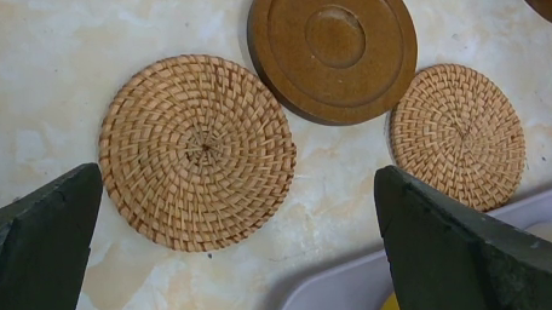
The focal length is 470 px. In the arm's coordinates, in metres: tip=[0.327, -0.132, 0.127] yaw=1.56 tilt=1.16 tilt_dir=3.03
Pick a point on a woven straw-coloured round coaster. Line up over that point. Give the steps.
Woven straw-coloured round coaster: at (197, 151)
Spot straight below the gripper: (192, 207)
Error right in the picture ≈ 0.002 m
Error up in the picture ≈ 0.030 m
Picture right, in the arm's axes = (cos(yaw), sin(yaw)) = (cos(1.56), sin(1.56)) = (0.011, 1.000)
Picture up, in the arm's axes = (-sin(yaw), cos(yaw)) = (-1.000, 0.011)
Move = error right × picture right + error up × picture up = 0.002 × (0.011, 1.000) + 0.030 × (-1.000, 0.011) = (-0.030, 0.002) m
Goal = tip + move = (0.327, -0.132) + (-0.030, 0.002) = (0.297, -0.130) m
Length of the move = √((-0.030)² + 0.002²) = 0.030 m
Already lined up (within 0.02 m)? 0.030 ≥ 0.02, so no
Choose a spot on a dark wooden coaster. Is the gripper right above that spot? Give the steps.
Dark wooden coaster: at (332, 38)
Spot straight below the gripper: (192, 207)
Error right in the picture ≈ 0.082 m
Error up in the picture ≈ 0.103 m
Picture right, in the arm's axes = (cos(yaw), sin(yaw)) = (cos(1.56), sin(1.56)) = (0.011, 1.000)
Picture up, in the arm's axes = (-sin(yaw), cos(yaw)) = (-1.000, 0.011)
Move = error right × picture right + error up × picture up = 0.082 × (0.011, 1.000) + 0.103 × (-1.000, 0.011) = (-0.102, 0.083) m
Goal = tip + move = (0.327, -0.132) + (-0.102, 0.083) = (0.225, -0.049) m
Length of the move = √((-0.102)² + 0.083²) = 0.132 m
Lined up (within 0.02 m)? 0.132 ≥ 0.02, so no
